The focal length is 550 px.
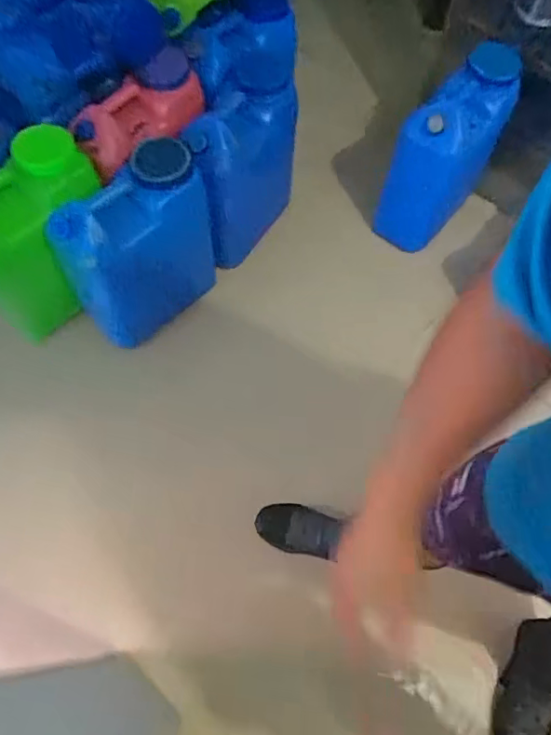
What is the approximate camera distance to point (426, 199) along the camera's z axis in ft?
4.619

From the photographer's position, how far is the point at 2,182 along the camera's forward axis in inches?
43.50

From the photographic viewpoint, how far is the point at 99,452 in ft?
4.712

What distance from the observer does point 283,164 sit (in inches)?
50.27

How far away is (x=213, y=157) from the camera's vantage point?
3.802 ft

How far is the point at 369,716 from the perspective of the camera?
4.474 feet

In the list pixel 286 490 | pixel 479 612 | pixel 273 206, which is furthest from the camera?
pixel 286 490

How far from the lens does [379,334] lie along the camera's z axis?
62.07 inches

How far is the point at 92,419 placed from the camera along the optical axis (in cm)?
141.1

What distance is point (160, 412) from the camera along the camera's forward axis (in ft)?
4.650

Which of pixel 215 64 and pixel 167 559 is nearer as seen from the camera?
pixel 215 64

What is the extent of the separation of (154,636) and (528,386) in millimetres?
1315

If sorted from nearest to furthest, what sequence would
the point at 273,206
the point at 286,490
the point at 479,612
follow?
the point at 479,612, the point at 273,206, the point at 286,490

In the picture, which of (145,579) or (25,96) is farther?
(145,579)

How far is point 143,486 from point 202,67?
102.7 centimetres

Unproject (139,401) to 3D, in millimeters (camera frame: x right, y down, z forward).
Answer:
(-350, 87, 1406)

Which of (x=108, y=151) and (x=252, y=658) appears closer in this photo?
(x=108, y=151)

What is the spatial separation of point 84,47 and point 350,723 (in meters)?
1.642

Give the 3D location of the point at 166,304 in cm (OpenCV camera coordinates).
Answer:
(-26.5, -15.2, 132.7)

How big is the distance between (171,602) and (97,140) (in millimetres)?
1140

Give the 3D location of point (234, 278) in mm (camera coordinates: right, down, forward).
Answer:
(-106, -228, 1404)

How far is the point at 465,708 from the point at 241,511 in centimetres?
69.0

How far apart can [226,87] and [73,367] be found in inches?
29.35
